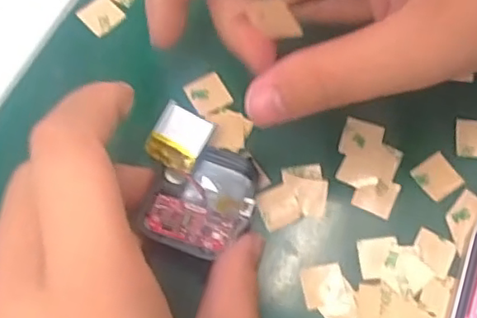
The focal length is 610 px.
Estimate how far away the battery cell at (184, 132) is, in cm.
22.3
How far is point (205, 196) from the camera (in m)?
0.220
